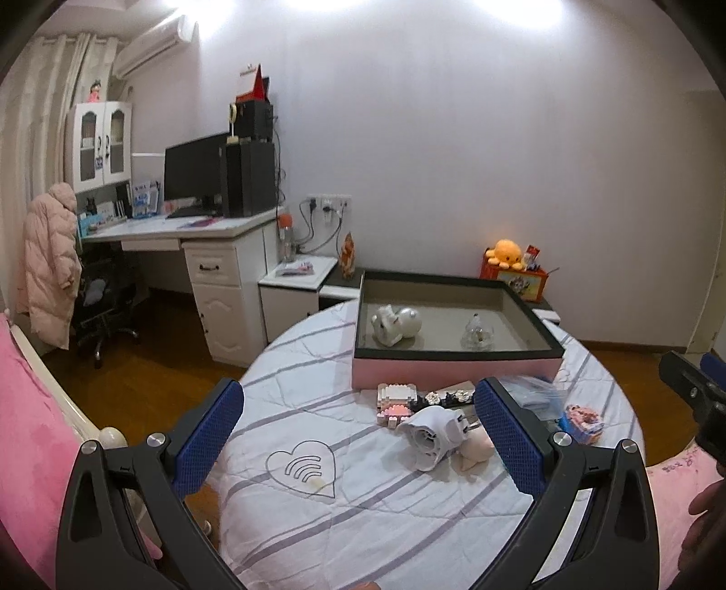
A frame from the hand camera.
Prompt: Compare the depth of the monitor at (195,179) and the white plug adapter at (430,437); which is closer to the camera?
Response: white plug adapter

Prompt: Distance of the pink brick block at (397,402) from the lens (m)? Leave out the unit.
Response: 0.27

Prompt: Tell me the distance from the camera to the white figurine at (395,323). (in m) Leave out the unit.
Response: 0.37

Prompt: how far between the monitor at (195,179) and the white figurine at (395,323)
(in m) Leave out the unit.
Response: 1.52

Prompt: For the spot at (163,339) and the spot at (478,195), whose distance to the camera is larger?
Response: spot at (163,339)

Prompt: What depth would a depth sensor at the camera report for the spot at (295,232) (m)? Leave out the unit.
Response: 1.51

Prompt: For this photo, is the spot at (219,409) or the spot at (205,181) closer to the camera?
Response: spot at (219,409)

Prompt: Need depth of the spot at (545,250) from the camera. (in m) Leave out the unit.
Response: 1.31

